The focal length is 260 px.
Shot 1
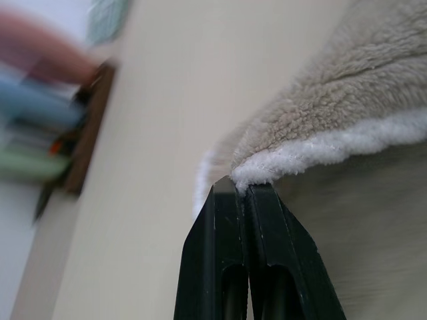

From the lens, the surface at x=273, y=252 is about 6.0cm away.
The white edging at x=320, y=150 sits 7.3cm from the camera.
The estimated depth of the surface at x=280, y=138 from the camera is 7.9cm.
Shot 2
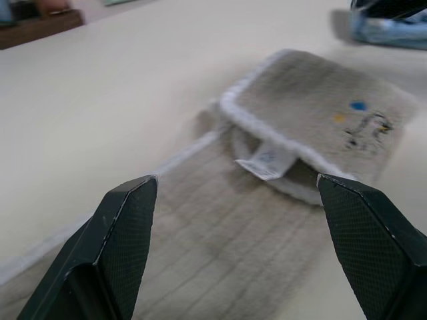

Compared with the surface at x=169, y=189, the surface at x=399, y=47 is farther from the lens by 15.4cm.
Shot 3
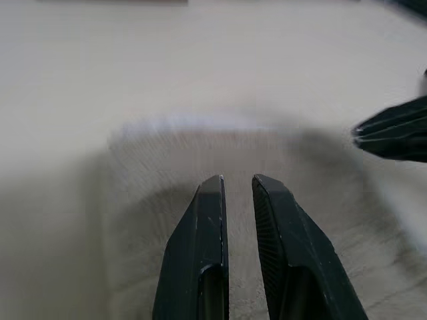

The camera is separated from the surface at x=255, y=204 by 9.0cm.
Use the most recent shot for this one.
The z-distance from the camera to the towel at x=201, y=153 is 18.3cm.
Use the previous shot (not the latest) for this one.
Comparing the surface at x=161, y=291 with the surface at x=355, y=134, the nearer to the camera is the surface at x=161, y=291.
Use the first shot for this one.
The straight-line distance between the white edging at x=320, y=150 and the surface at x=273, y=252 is 3.1cm.
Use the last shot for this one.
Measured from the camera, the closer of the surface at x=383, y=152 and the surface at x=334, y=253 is the surface at x=334, y=253.
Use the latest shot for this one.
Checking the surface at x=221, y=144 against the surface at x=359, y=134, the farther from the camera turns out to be the surface at x=221, y=144.
